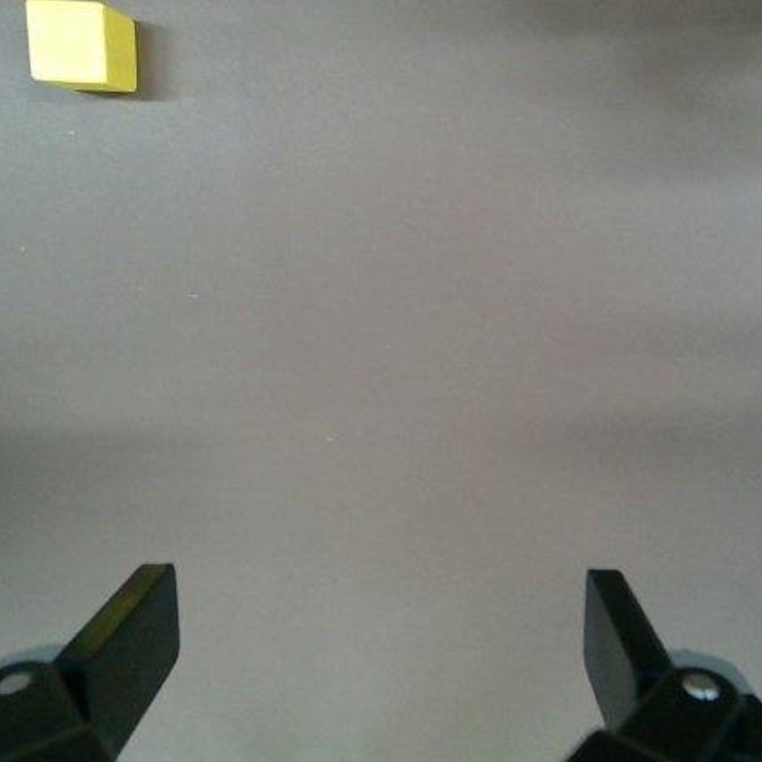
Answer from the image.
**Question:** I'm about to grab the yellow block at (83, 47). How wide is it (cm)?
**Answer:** I'd estimate 6.5 cm.

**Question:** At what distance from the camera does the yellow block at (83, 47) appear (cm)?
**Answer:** I'd estimate 43.7 cm.

